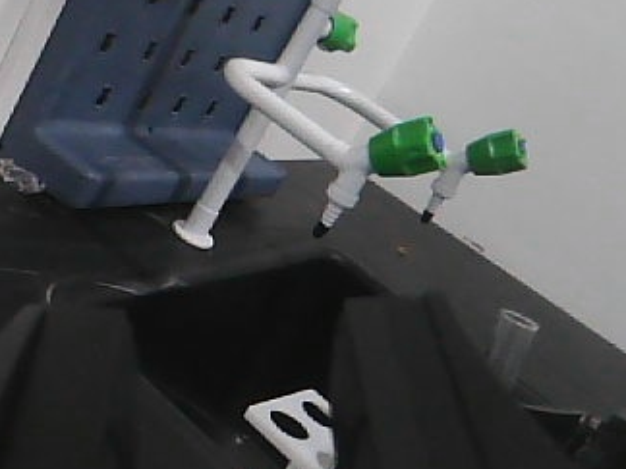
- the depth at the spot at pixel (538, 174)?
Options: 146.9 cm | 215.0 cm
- 146.9 cm
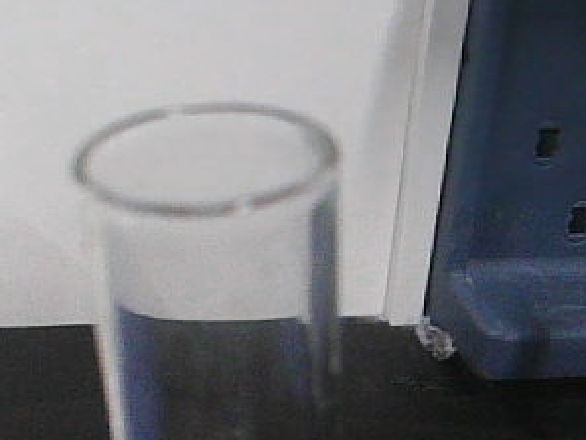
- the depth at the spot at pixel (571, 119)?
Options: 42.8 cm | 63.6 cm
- 63.6 cm
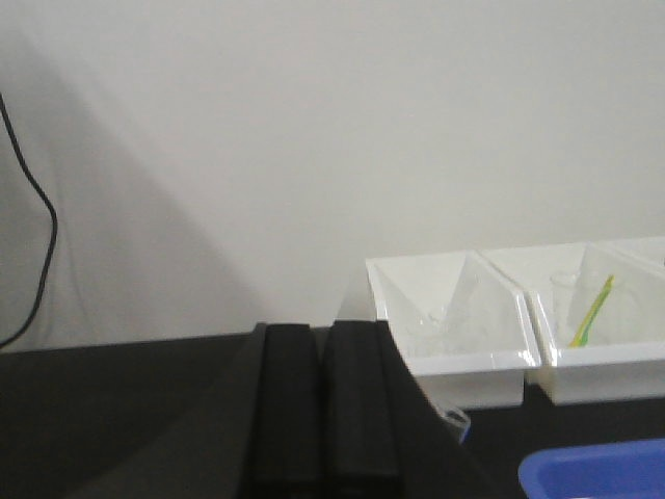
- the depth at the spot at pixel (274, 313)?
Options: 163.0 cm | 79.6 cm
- 79.6 cm
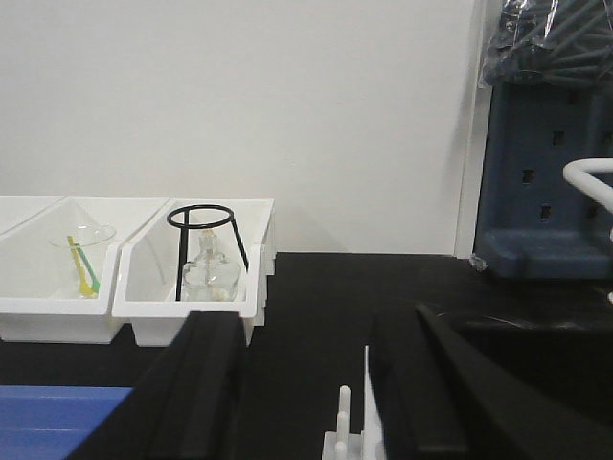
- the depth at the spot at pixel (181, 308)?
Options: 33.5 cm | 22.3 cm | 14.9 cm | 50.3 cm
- 50.3 cm
